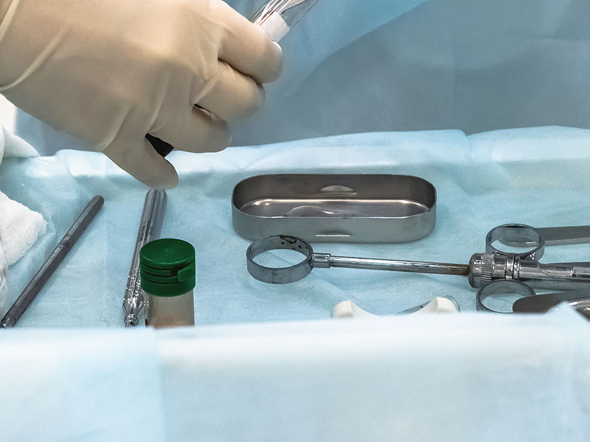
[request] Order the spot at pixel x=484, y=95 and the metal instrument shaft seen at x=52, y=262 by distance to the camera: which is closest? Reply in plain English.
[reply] Of the spot at pixel x=484, y=95 and the metal instrument shaft seen at x=52, y=262, the one in front from the camera's view is the metal instrument shaft seen at x=52, y=262.
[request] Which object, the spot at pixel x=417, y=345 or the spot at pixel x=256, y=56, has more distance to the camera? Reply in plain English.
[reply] Checking the spot at pixel x=417, y=345 against the spot at pixel x=256, y=56, the farther from the camera turns out to be the spot at pixel x=256, y=56.
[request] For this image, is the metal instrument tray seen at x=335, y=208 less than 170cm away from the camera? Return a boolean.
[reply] true
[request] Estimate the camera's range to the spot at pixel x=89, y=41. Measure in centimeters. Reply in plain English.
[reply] The camera is separated from the spot at pixel x=89, y=41 by 57.0cm.
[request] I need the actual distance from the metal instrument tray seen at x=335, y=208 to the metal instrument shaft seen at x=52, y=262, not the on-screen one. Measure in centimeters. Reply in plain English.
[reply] A straight line from the metal instrument tray seen at x=335, y=208 to the metal instrument shaft seen at x=52, y=262 would be 14.2cm long.
